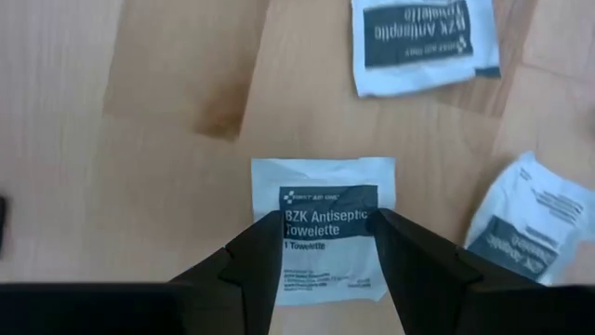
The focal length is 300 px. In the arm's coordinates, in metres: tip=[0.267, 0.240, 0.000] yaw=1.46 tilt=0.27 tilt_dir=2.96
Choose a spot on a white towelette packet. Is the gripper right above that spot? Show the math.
White towelette packet: at (323, 231)
Spot straight below the gripper: (327, 220)
Gap right in the picture ≈ -0.002 m
Gap up in the picture ≈ -0.003 m
Picture right, in the arm's axes = (cos(yaw), sin(yaw)) = (cos(1.46), sin(1.46)) = (0.111, 0.994)
Picture up, in the arm's axes = (-sin(yaw), cos(yaw)) = (-0.994, 0.111)
Move = gap right × picture right + gap up × picture up = -0.002 × (0.111, 0.994) + (-0.003) × (-0.994, 0.111) = (0.003, -0.002) m
New position = tip + move = (0.267, 0.240) + (0.003, -0.002) = (0.270, 0.238) m
Distance to move = √(0.003² + (-0.002)²) = 0.004 m
Lined up (within 0.02 m)? 0.004 < 0.02, so yes
